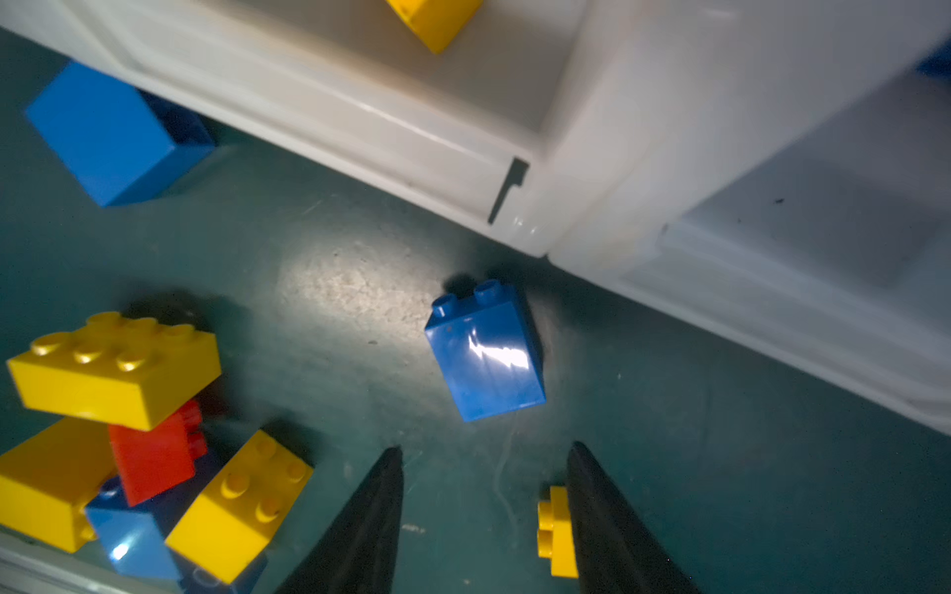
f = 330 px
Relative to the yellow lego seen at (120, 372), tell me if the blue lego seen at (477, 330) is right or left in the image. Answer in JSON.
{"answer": "right"}

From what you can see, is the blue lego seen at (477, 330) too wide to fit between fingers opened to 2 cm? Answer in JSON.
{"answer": true}

